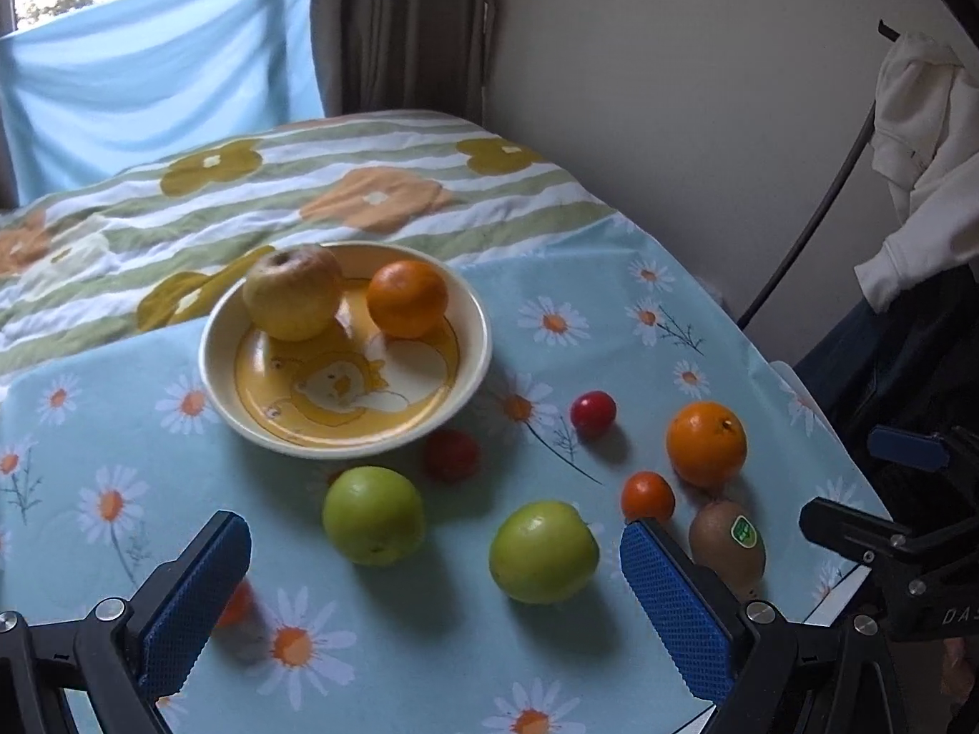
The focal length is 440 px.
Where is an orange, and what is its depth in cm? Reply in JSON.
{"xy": [406, 296], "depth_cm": 29.0}
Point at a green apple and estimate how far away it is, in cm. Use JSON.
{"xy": [541, 554], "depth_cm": 19.1}
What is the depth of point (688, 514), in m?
0.254
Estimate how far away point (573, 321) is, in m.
0.358
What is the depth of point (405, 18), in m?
1.022
